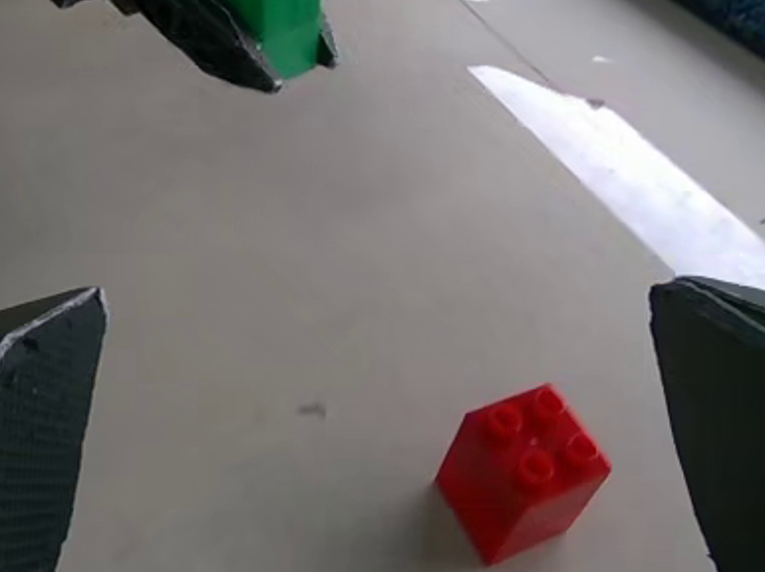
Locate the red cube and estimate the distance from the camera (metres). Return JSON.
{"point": [523, 471], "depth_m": 0.208}
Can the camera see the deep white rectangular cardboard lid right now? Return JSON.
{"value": false}
